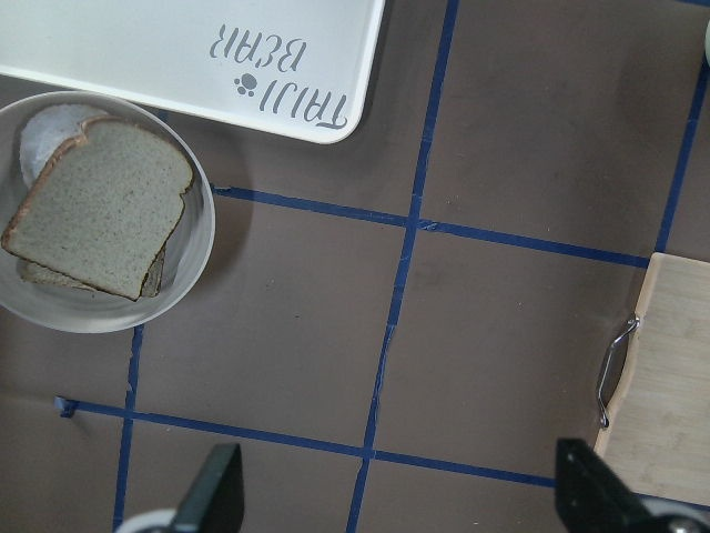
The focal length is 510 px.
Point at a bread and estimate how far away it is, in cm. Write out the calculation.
Position in the image: (94, 221)
Endpoints: (66, 275), (141, 129)
Apparent size = √((141 − 66)² + (275 − 129)²) = 164 px
True size ≈ 13.4 cm
Depth = focal length × true size ÷ apparent size = 510 × 13.4 ÷ 164 = 41.7 cm
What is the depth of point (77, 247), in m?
0.42
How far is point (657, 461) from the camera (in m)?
0.51
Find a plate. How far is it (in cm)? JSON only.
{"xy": [58, 308], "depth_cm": 47.1}
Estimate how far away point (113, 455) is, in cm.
52.6
